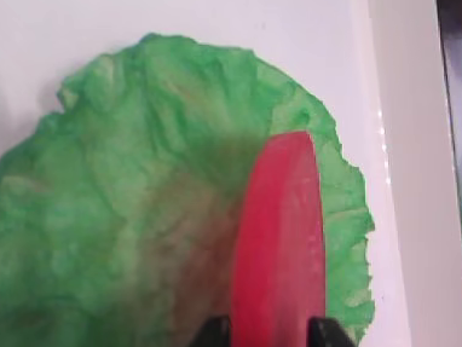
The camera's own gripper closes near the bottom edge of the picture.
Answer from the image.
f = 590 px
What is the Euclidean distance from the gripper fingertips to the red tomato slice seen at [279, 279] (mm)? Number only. 23
